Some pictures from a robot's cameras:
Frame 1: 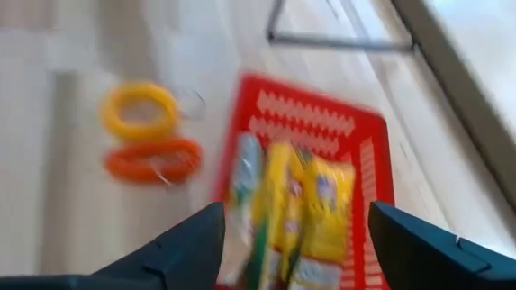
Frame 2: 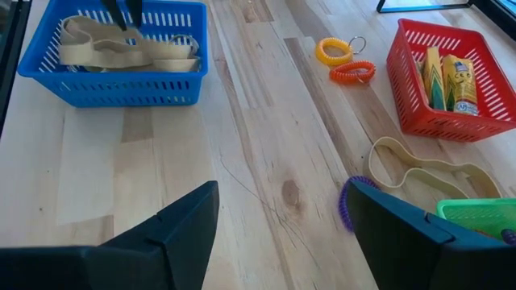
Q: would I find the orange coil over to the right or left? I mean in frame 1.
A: left
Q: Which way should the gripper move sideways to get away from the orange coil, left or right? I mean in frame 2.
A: left
